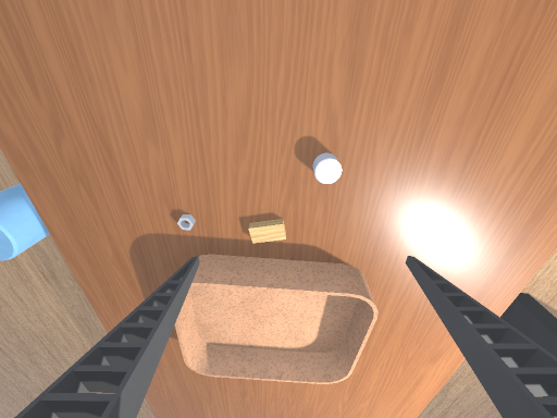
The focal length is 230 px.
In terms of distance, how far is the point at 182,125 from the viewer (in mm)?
254

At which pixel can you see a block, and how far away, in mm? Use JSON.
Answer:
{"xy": [268, 231], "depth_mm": 306}

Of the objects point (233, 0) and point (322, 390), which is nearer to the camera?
point (233, 0)

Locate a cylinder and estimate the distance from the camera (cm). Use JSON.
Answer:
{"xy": [326, 168], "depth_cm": 24.9}

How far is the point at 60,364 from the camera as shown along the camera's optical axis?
1770 mm

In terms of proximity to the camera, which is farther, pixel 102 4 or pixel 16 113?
pixel 16 113

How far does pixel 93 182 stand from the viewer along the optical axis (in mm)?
292

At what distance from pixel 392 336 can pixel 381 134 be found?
15.47 inches

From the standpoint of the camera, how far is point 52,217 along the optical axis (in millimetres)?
321

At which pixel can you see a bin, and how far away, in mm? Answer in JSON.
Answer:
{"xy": [275, 319], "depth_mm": 416}

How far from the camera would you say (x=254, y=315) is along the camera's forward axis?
412 millimetres

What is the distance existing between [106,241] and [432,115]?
45.9 centimetres

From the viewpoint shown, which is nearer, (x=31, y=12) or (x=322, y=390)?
(x=31, y=12)

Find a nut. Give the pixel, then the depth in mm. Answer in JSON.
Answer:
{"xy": [185, 224], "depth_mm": 316}

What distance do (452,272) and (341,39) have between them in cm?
36.0

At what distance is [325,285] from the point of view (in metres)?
0.308

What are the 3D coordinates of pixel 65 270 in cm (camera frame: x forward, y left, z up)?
(125.1, 117.8, -34.0)

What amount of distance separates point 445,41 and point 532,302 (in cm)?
164.4

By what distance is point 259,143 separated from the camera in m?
0.261

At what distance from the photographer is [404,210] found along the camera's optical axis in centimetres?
29.9

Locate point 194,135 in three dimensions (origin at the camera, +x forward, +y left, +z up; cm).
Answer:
(25.8, 9.6, 8.4)
